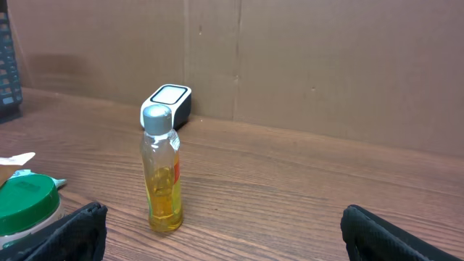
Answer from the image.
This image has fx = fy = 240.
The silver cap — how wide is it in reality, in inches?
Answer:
Close to 1.2 inches.
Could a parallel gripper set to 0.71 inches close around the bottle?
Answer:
No.
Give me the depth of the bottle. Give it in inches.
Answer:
Depth: 10.2 inches.
